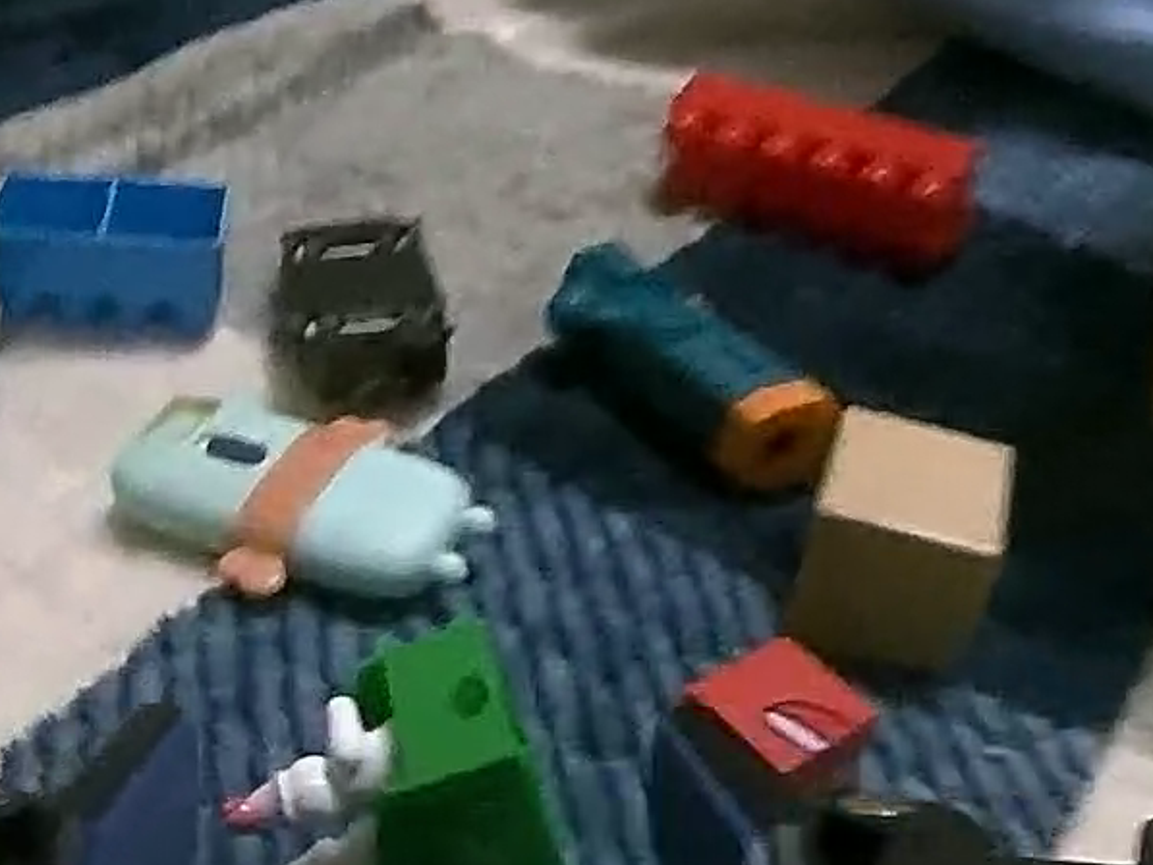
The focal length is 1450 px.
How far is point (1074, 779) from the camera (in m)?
0.200
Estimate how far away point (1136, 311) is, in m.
0.300
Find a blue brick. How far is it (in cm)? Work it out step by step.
Position in the image: (105, 248)
Edges: (98, 337), (107, 175)
Apparent span = sqrt((107 - 98)^2 + (337 - 175)^2) = 162 px
Actual span: about 3.4 cm
Depth = focal length * actual span / apparent span = 1450 * 3.4 / 162 = 30.4 cm
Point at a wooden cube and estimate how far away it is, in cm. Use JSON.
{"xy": [899, 535], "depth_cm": 20.8}
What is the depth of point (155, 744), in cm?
11.9
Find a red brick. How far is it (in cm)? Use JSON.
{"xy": [823, 165], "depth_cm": 31.0}
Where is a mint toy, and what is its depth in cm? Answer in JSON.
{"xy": [298, 506], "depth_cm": 22.7}
